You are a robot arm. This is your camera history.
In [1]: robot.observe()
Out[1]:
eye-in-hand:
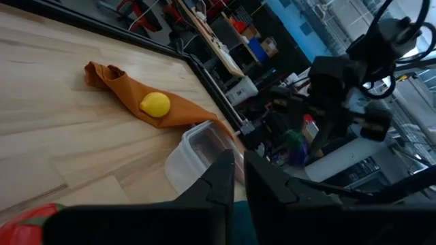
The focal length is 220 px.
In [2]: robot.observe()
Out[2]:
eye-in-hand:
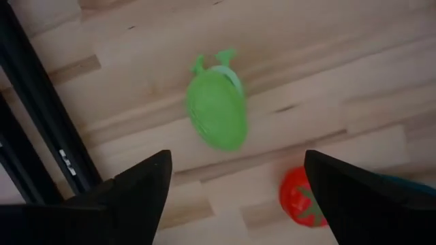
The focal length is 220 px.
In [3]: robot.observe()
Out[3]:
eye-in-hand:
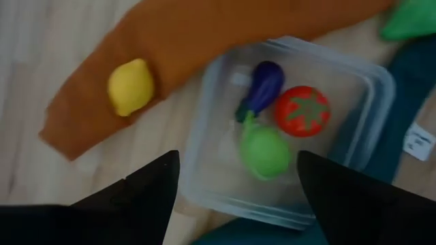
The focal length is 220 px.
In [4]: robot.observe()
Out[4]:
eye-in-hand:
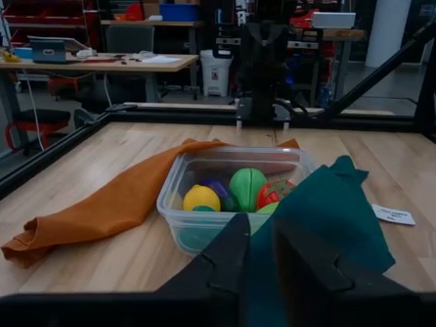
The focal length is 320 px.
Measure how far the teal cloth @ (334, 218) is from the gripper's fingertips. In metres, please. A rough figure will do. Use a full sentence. The teal cloth @ (334, 218) sits 0.18 m from the gripper's fingertips.
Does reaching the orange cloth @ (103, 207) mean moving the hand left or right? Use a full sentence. The orange cloth @ (103, 207) lies to the gripper's left.
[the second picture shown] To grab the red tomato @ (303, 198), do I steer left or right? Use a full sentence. The red tomato @ (303, 198) is positioned to the gripper's right.
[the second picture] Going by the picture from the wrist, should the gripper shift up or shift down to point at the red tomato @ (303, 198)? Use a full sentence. From the wrist cam's viewpoint, getting the tool on the red tomato @ (303, 198) means going down.
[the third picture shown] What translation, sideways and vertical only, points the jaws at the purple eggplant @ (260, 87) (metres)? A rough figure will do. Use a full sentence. To line the gripper up with the purple eggplant @ (260, 87), it should move 0.03 m right and 0.01 m up.
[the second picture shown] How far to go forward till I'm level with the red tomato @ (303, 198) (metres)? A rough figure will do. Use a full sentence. The forward distance from the fingertips along the gripper's pointing direction to the red tomato @ (303, 198) is 0.06 m.
